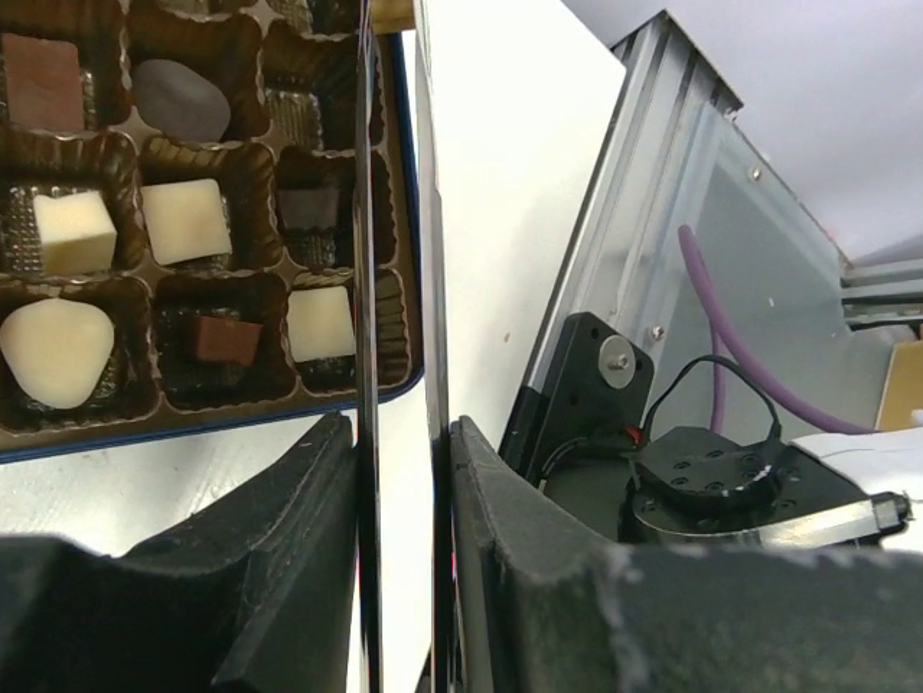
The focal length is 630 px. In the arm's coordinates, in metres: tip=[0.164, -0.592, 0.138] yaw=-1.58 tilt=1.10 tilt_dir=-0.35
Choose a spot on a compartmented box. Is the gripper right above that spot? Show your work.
Compartmented box: at (270, 49)
Spot straight below the gripper: (250, 424)
Gap right in the image ≈ -0.012 m (measured in the arm's xy plane; from this camera angle, the point appears right of the landing spot)
Gap up in the image ≈ 0.132 m
Image right, in the arm's axes = (cos(yaw), sin(yaw)) = (cos(-1.58), sin(-1.58)) = (-0.009, -1.000)
Image up, in the arm's axes = (-sin(yaw), cos(yaw)) = (1.000, -0.009)
Move = gap right × image right + gap up × image up = -0.012 × (-0.009, -1.000) + 0.132 × (1.000, -0.009) = (0.132, 0.011) m
Goal = tip + move = (0.164, -0.592) + (0.132, 0.011) = (0.296, -0.581) m
Length of the move = √(0.132² + 0.011²) = 0.132 m
Lined up (within 0.02 m)? 0.132 ≥ 0.02, so no
